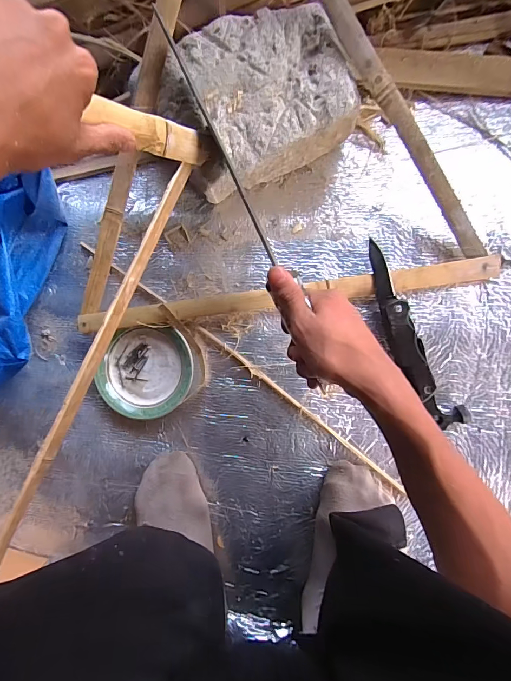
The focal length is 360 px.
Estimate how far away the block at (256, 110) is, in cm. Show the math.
Endpoints: (160, 115), (335, 32)
Actual size ≈ 22.7 cm
Apparent size = √((335 − 160)² + (115 − 32)²) = 194 px
Depth = focal length × actual size / apparent size = 360 × 22.7 / 194 = 42.1 cm
